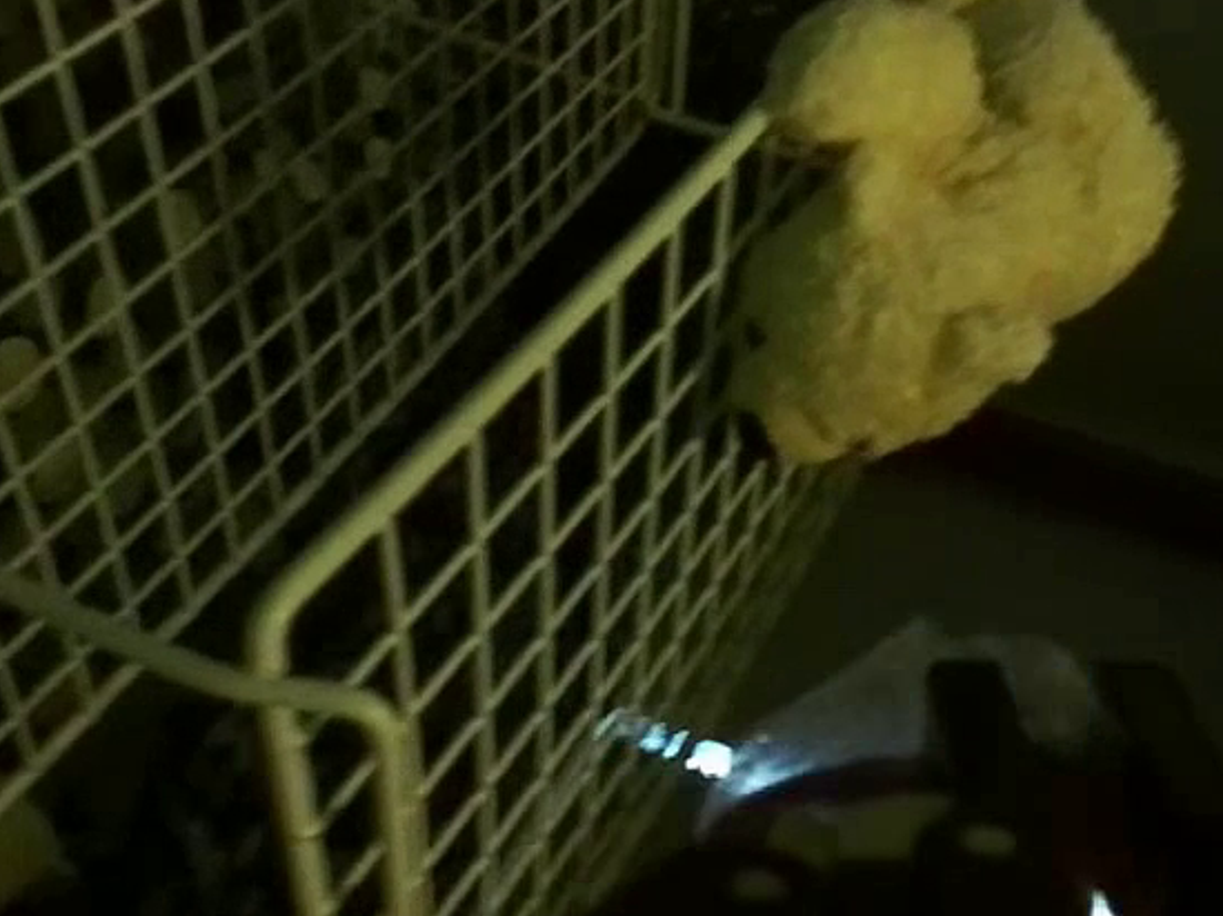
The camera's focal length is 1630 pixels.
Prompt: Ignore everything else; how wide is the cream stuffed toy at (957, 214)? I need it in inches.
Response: 3.7

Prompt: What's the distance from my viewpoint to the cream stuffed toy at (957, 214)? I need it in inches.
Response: 16.1

